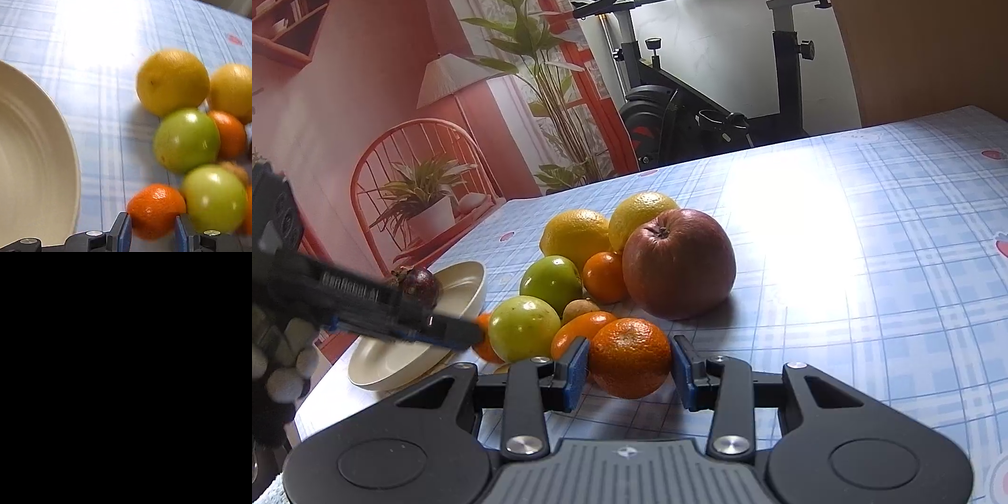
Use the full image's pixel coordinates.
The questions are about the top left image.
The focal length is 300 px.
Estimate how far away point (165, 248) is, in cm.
18.6
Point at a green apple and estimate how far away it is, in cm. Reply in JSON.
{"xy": [213, 199], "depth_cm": 17.0}
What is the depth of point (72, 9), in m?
0.291
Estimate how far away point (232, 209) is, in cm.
17.4
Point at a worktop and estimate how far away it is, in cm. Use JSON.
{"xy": [78, 11], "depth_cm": 29.3}
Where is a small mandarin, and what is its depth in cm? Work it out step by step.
Location: (155, 210)
Opposite edges: (145, 188), (168, 234)
Size in pixels = sqrt((168 - 145)^2 + (234 - 188)^2) = 51 px
Actual size: about 2.7 cm
Depth = focal length * actual size / size in pixels = 300 * 2.7 / 51 = 15.9 cm
